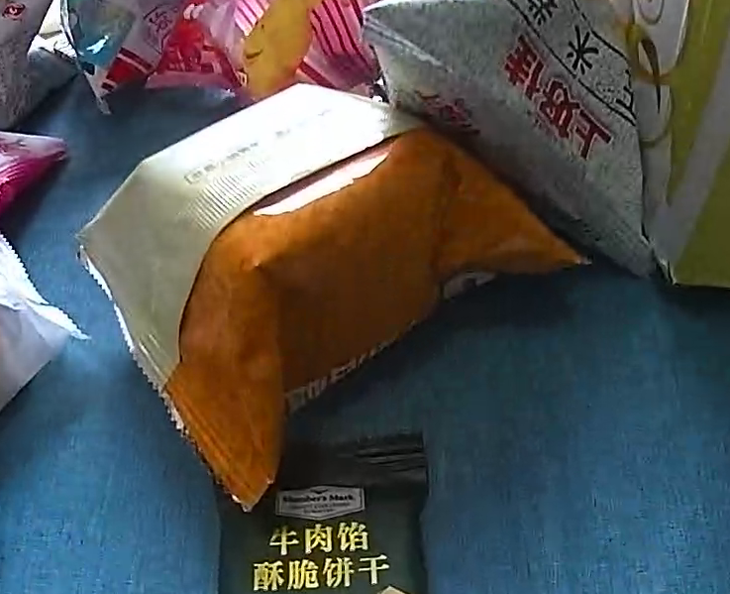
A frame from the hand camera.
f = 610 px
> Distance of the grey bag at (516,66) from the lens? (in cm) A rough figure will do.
13
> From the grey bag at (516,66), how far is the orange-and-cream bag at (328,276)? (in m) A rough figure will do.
0.07
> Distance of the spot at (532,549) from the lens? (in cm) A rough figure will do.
12
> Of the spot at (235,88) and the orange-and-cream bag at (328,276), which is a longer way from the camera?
spot at (235,88)
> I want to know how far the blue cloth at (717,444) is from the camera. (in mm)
131
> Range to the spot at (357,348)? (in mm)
138
